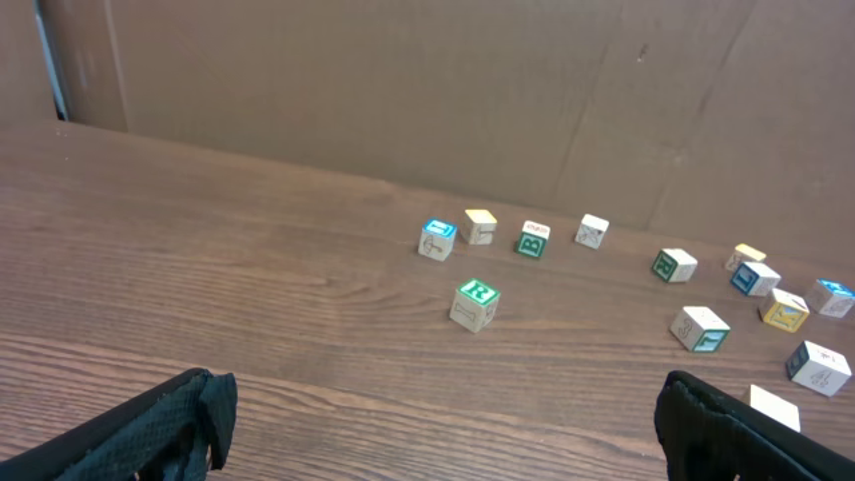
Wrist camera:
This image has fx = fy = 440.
Question: With respect to the pale cube at <699, 328>, does the blue-lettered cube at <437, 231> appear down or up in the frame?
Answer: Up.

Question: Relative position in the image: is the blue-lettered cube at <437, 231> right or left of the pale cube at <699, 328>?
Answer: Left.

